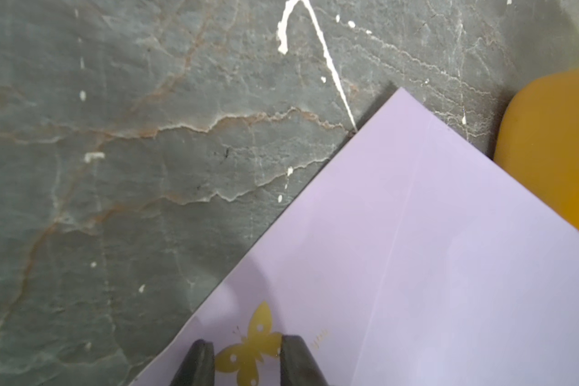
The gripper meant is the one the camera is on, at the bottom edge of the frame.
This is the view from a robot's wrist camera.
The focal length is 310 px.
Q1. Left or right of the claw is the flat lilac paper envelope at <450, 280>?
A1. right

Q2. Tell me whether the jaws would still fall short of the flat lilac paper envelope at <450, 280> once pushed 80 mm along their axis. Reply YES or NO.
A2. NO

